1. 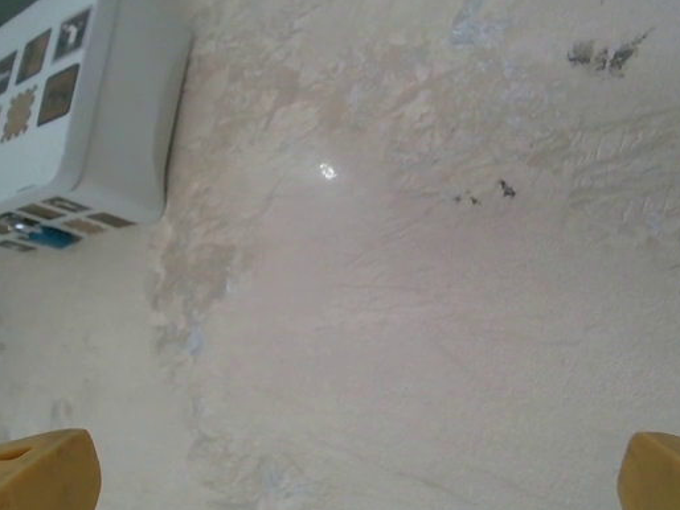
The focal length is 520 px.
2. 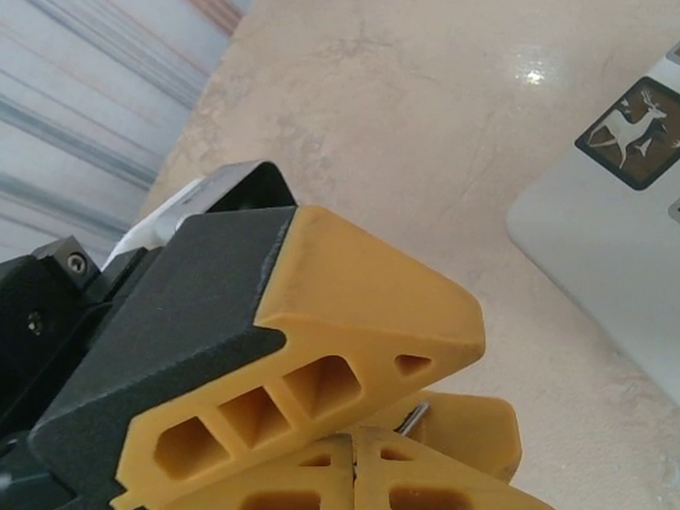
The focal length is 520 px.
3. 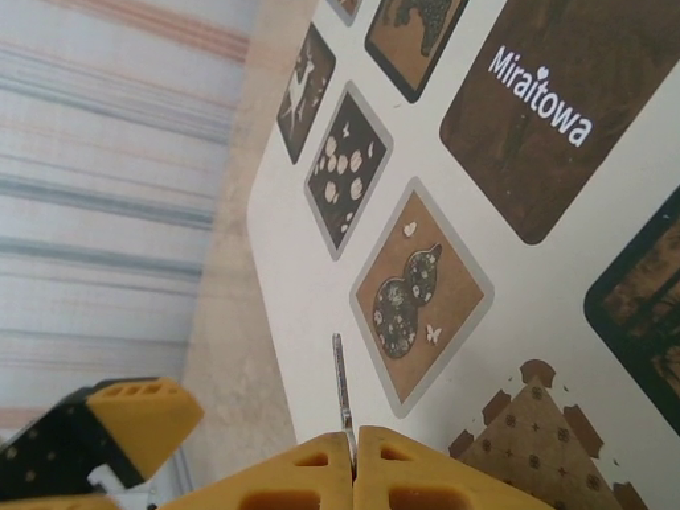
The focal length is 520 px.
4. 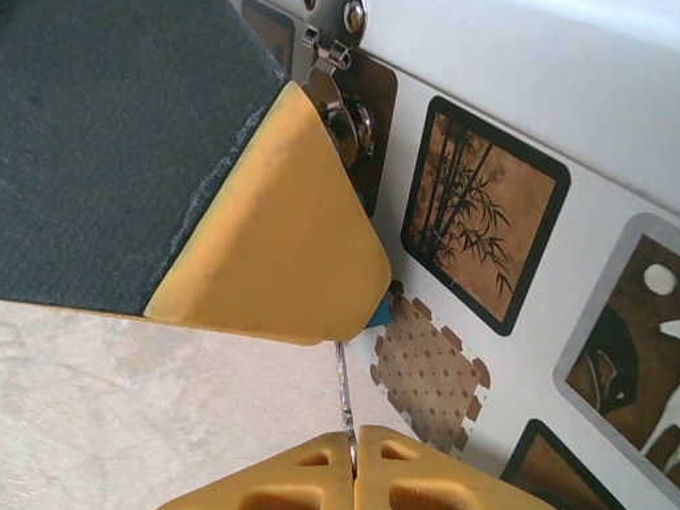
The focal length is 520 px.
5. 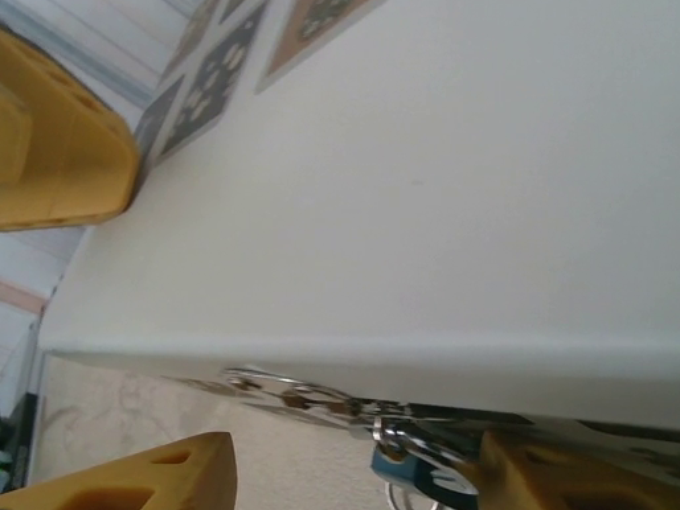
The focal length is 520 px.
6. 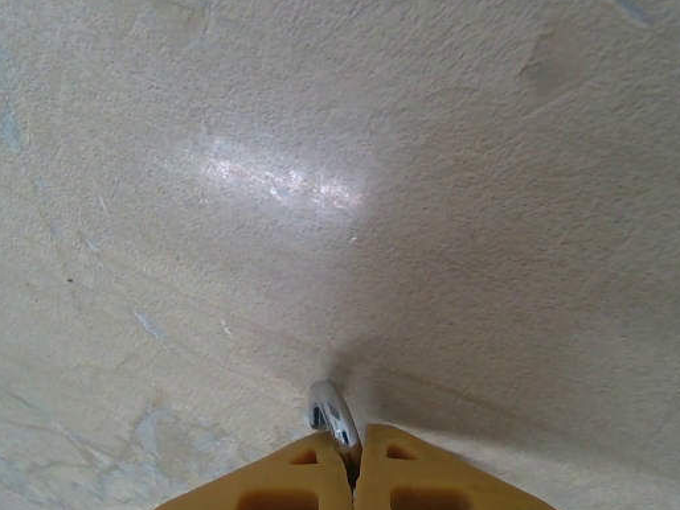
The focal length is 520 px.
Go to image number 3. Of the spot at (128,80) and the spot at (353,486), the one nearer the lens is the spot at (353,486).
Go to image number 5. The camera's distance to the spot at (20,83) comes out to 13.8 centimeters.
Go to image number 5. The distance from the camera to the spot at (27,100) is 13.8 centimeters.
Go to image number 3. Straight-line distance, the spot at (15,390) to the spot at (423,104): 72.9 centimeters.
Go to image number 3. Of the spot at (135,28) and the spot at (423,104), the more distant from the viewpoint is the spot at (135,28).
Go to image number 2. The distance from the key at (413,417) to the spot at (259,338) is 5.5 centimeters.
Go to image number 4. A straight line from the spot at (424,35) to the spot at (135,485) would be 21.0 centimeters long.
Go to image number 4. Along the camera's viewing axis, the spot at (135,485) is 21.4 centimeters out.
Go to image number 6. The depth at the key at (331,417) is 9.0 centimeters.
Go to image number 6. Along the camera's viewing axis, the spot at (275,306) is 9.4 centimeters out.
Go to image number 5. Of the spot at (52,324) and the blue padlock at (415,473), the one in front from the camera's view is the blue padlock at (415,473).
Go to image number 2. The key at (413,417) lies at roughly 11.3 centimeters from the camera.
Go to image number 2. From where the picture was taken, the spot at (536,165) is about 32.4 centimeters away.
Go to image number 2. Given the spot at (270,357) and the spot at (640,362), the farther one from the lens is the spot at (640,362).
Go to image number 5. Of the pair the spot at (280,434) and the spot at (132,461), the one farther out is the spot at (280,434).
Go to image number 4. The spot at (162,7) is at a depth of 6.5 centimeters.
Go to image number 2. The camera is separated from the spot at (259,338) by 7.1 centimeters.
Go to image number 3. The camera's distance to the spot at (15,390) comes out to 66.6 centimeters.
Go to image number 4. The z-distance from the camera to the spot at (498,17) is 6.4 centimeters.
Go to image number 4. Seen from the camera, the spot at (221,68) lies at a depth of 6.7 centimeters.
